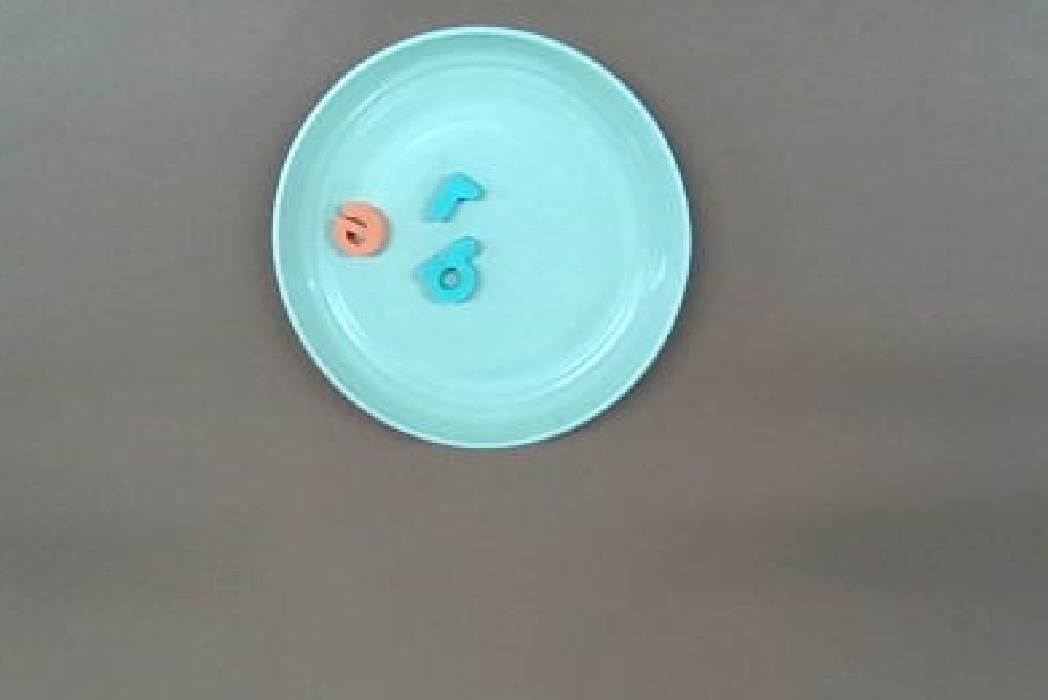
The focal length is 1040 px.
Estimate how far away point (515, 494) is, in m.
0.551
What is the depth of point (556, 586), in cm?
56.4
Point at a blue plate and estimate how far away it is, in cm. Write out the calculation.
Position in the image: (574, 261)
Opposite edges: (482, 28), (482, 446)
Apparent size = 446 - 28 = 418 px
True size ≈ 19.9 cm
Distance = focal length · true size / apparent size = 1040 · 19.9 / 418 = 49.5 cm
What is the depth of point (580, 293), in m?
0.517
